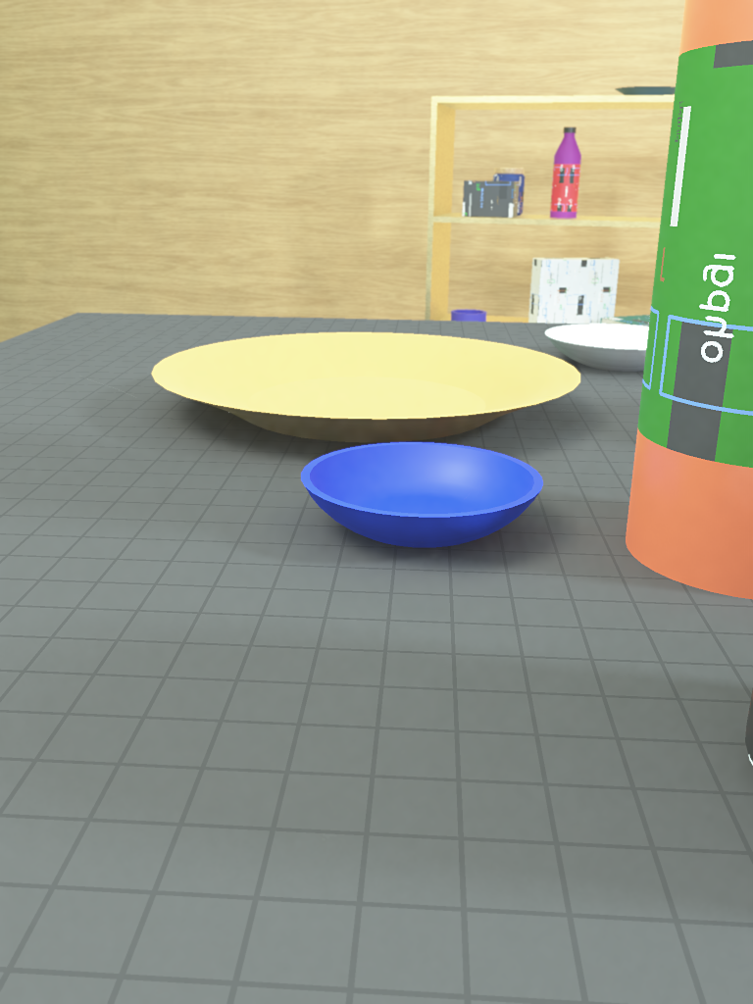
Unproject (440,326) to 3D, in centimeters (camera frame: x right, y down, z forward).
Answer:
(5.2, -14.3, 75.3)

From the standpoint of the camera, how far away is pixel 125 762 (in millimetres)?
194

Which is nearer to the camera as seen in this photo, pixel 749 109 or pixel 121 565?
pixel 749 109

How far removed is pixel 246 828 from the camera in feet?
0.574

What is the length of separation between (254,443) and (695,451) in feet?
0.701

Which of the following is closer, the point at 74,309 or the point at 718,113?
the point at 718,113

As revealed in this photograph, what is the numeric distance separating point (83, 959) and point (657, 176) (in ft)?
9.618

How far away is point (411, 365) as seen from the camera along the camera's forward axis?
55.3 centimetres

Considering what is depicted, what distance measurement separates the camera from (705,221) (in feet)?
0.834

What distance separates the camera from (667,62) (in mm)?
2642

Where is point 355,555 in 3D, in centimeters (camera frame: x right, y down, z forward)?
(-0.7, 1.7, 30.1)

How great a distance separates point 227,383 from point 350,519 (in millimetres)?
229

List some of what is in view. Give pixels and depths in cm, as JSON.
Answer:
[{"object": "plate", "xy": [366, 383], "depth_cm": 52.7}]

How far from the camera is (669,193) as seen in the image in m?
0.270

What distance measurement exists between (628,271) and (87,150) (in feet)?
6.073

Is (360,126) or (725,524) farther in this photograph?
(360,126)

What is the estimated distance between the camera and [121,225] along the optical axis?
3208mm

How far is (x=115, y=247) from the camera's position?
3.239m
